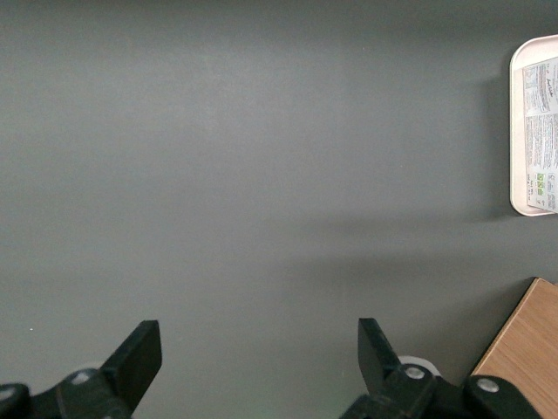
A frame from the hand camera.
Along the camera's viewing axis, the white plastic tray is 0.50 m out.
